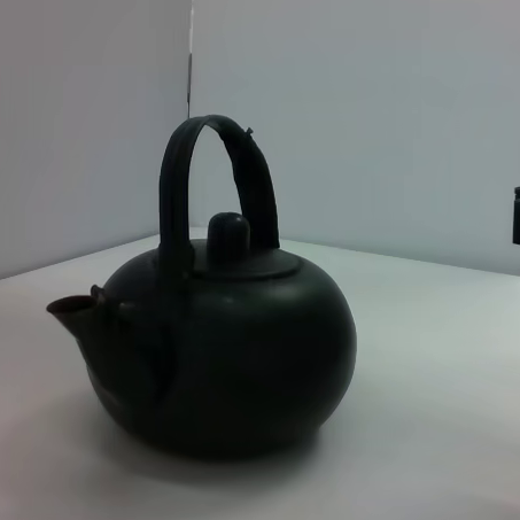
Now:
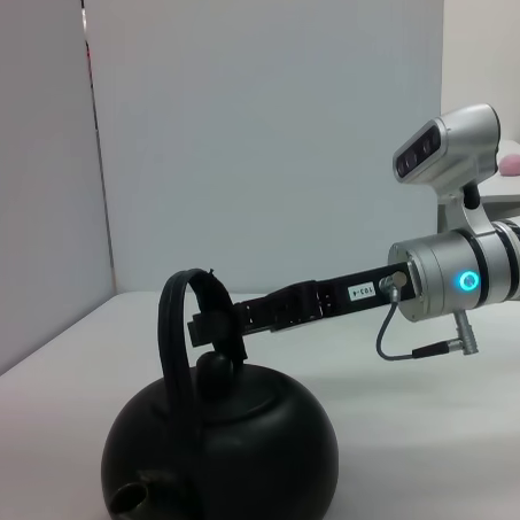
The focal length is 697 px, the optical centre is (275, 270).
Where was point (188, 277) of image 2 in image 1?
[214, 121]
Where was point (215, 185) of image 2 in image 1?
[299, 126]
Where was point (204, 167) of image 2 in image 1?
[291, 105]
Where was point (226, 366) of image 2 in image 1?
[242, 229]
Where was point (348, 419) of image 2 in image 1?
[387, 355]
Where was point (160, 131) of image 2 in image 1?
[251, 63]
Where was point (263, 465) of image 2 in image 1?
[255, 330]
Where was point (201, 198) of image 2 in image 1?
[283, 138]
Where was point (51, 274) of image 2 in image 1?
[117, 187]
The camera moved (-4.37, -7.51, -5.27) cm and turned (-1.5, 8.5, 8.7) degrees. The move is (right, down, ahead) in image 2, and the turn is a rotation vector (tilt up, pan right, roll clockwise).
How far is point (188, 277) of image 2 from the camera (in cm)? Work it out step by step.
In image 1: (214, 121)
Lens distortion: small
With the camera's turn undone = (214, 121) rotated by (1.5, -8.5, -8.7) degrees = (83, 117)
Shift in y = 117 - 277 = -160 px
Pixels from centre = 117 - 270 = -153 px
Depth = (focal length × move down - pixels from centre × move ahead) / shift = (697 × (-7.51) - (-153) × (-5.27)) / (-160) = (-5234.47 - 806.31) / (-160) = -6040.78 / (-160) = 37.8 cm
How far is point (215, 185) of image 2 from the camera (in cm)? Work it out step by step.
In image 1: (299, 126)
Lens distortion: small
With the camera's turn undone = (299, 126) rotated by (1.5, -8.5, -8.7) degrees = (172, 112)
Shift in y = 112 - 185 = -73 px
Pixels from centre = 112 - 270 = -158 px
Depth = (focal length × move down - pixels from centre × move ahead) / shift = (697 × (-7.51) - (-158) × (-5.27)) / (-73) = (-5234.47 - 832.66) / (-73) = -6067.13 / (-73) = 83.1 cm
